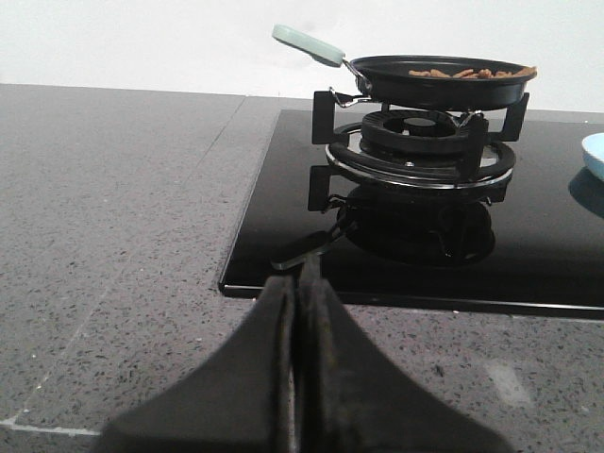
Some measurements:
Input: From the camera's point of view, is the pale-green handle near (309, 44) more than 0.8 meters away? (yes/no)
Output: No.
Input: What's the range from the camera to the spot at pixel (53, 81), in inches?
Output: 28.1 inches.
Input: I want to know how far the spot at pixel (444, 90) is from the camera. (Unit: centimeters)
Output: 35.8 centimeters.
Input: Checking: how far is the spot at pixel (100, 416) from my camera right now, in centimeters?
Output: 17.8 centimeters.
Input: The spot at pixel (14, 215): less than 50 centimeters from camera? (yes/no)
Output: Yes.
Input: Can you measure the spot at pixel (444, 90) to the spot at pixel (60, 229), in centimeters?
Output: 29.4 centimeters.
